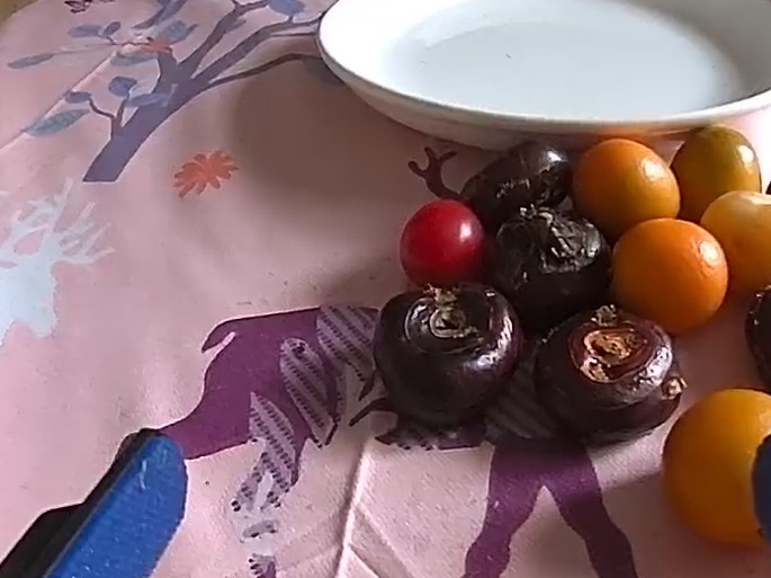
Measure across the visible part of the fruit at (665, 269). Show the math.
Real span ≈ 3.7 cm
Edge pixels: (617, 244), (724, 300)
Apparent span = √((724 - 617)² + (300 - 244)²) = 121 px
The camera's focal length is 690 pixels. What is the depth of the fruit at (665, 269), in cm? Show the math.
Distance = focal length × real span / apparent span = 690 × 3.7 / 121 = 21.1 cm
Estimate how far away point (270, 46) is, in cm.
41.1
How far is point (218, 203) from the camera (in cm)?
28.7
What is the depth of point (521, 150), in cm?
24.1
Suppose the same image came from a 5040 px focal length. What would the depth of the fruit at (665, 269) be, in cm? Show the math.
Distance = focal length × real span / apparent span = 5040 × 3.7 / 121 = 154.1 cm
